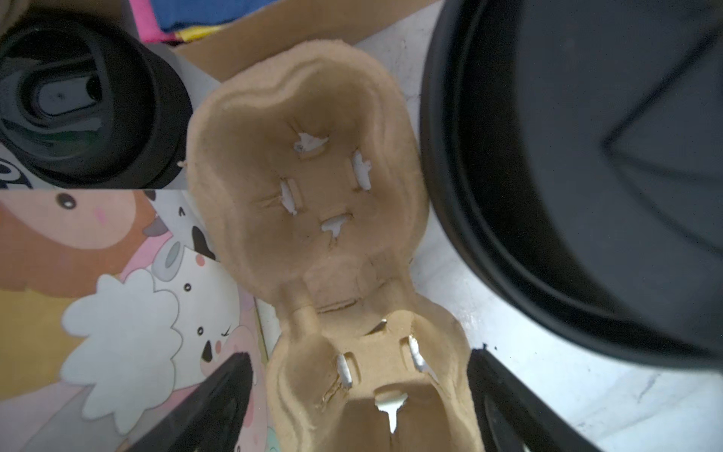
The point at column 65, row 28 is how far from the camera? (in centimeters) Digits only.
12.6
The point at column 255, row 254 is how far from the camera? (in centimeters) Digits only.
13.5
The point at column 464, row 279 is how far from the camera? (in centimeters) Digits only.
15.6
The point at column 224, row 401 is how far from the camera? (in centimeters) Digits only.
7.9
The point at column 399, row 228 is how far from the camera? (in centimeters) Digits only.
11.6
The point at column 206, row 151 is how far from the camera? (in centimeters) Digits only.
12.3
